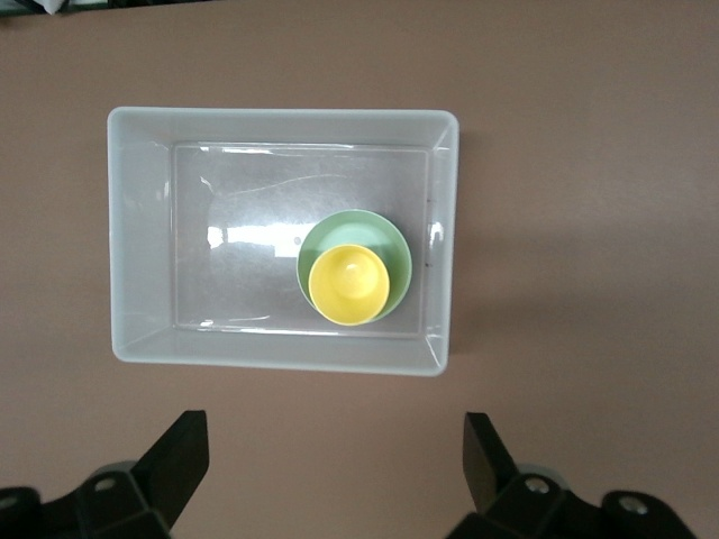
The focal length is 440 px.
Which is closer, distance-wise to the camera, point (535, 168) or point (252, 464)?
point (535, 168)

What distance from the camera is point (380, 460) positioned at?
0.519m

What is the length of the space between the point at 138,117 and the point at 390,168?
0.843 feet

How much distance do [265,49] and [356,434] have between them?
454mm

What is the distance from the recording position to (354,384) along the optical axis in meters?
0.513

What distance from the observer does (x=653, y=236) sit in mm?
481

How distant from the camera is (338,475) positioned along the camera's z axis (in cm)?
52.3

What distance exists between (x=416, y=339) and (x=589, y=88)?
1.102 ft

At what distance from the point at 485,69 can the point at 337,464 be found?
0.485 meters

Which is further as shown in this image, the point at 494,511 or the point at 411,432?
the point at 411,432

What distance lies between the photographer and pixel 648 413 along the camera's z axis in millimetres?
498

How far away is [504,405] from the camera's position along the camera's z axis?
19.91 inches

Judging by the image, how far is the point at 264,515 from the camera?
0.532 metres

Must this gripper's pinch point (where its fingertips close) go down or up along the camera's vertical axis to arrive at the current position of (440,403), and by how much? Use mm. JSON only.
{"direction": "down", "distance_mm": 89}

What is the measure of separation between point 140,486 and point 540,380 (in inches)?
18.68

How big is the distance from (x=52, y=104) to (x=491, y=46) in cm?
50.4

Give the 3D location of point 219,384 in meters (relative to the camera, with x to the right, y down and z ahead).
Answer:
(-0.172, 0.132, 0.521)

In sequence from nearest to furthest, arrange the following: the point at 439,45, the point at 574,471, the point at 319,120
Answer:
the point at 319,120 → the point at 439,45 → the point at 574,471

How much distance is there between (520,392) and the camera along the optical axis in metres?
0.503

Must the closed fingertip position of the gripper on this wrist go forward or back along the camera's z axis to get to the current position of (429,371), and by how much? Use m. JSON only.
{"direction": "forward", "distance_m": 0.239}

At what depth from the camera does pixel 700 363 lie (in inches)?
19.31

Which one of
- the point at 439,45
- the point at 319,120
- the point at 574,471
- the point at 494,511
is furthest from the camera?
the point at 574,471

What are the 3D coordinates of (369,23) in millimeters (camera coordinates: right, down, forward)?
(7, -277, 476)

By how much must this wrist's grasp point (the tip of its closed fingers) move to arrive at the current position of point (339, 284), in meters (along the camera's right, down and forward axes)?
(-0.013, -0.052, 0.274)

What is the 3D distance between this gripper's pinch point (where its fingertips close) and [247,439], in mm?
407

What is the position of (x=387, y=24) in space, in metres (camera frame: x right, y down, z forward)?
(0.026, -0.275, 0.475)

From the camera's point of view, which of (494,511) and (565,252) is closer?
(494,511)
